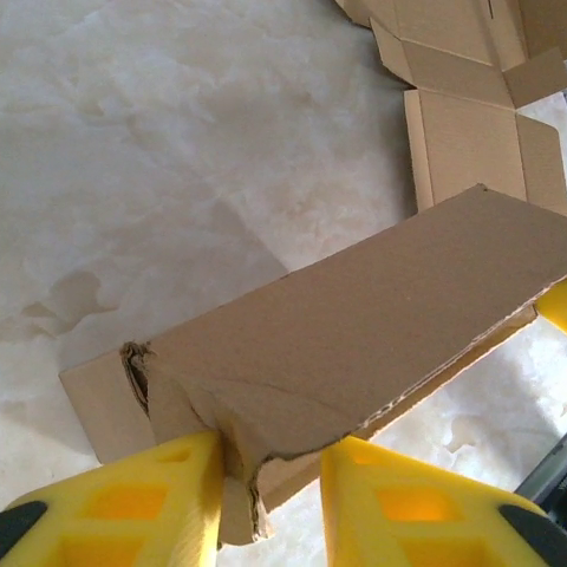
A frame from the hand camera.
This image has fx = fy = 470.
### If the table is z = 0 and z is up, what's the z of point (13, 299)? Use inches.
0.0

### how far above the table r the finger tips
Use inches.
6.8

